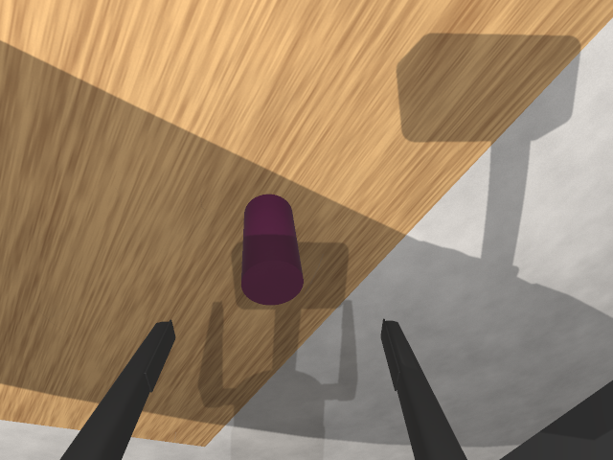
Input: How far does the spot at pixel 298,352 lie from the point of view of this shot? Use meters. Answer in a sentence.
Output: The distance between the lens and the spot at pixel 298,352 is 0.303 m.
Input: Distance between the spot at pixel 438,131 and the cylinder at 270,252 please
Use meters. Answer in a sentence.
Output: From the spot at pixel 438,131 to the cylinder at 270,252 it is 0.119 m.
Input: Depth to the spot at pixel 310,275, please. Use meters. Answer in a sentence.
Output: The scene depth at the spot at pixel 310,275 is 0.250 m.
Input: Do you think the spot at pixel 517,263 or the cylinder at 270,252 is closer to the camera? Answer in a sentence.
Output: Of the spot at pixel 517,263 and the cylinder at 270,252, nearest the camera position is the cylinder at 270,252.
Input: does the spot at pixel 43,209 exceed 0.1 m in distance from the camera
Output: yes
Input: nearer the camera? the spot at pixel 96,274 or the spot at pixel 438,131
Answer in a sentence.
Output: Between the spot at pixel 96,274 and the spot at pixel 438,131, the lens is nearest to the spot at pixel 438,131.
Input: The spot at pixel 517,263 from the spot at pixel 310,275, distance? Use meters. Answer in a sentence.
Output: The segment joining the spot at pixel 517,263 and the spot at pixel 310,275 has a length of 0.165 m.
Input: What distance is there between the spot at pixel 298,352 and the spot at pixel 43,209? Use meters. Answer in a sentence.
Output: The direct distance between the spot at pixel 298,352 and the spot at pixel 43,209 works out to 0.216 m.
